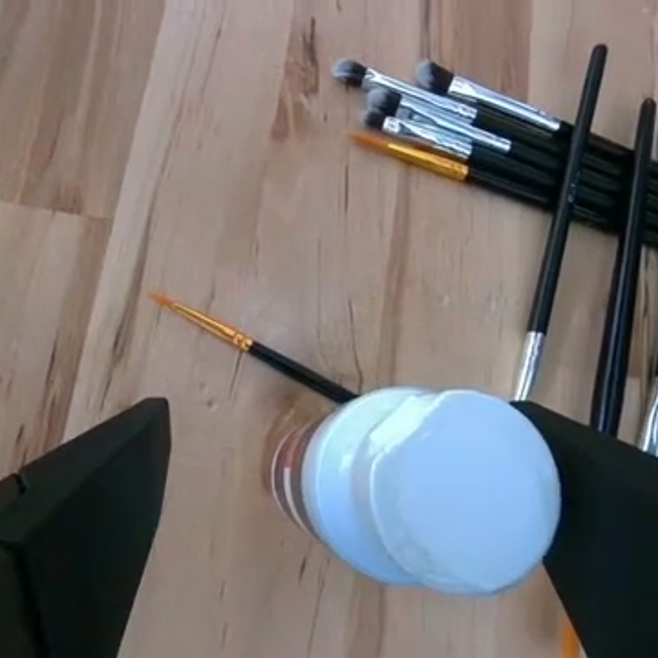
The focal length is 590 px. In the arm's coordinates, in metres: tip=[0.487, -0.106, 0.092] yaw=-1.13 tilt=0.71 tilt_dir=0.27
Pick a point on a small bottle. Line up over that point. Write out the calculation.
Small bottle: pixel (435, 483)
Where the gripper would land: (338, 437)
Offset right in the image ~ 0.006 m
Offset up in the image ~ -0.012 m
Image right, in the arm's axes = (cos(yaw), sin(yaw)) = (cos(-1.13), sin(-1.13)) = (0.427, -0.904)
Image up, in the arm's axes = (-sin(yaw), cos(yaw)) = (0.904, 0.427)
Move = offset right * image right + offset up * image up = 0.006 * (0.427, -0.904) + (-0.012) * (0.904, 0.427) = (-0.008, -0.011) m
Goal = tip + move = (0.487, -0.106) + (-0.008, -0.011) = (0.479, -0.117) m
Length of the move = sqrt((-0.008)**2 + (-0.011)**2) = 0.014 m
Lined up to begin with (within 0.02 m)? 0.014 < 0.02, so yes
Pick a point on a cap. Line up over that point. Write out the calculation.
Cap: pixel (499, 494)
Where the gripper would land: (338, 437)
Offset right in the image ~ 0.015 m
Offset up in the image ~ -0.013 m
Image right, in the arm's axes = (cos(yaw), sin(yaw)) = (cos(-1.13), sin(-1.13)) = (0.427, -0.904)
Image up, in the arm's axes = (-sin(yaw), cos(yaw)) = (0.904, 0.427)
Move = offset right * image right + offset up * image up = 0.015 * (0.427, -0.904) + (-0.013) * (0.904, 0.427) = (-0.005, -0.019) m
Goal = tip + move = (0.487, -0.106) + (-0.005, -0.019) = (0.482, -0.125) m
Length of the move = sqrt((-0.005)**2 + (-0.019)**2) = 0.01965 m
Lined up to begin with (within 0.02 m)? 0.01965 < 0.02, so yes
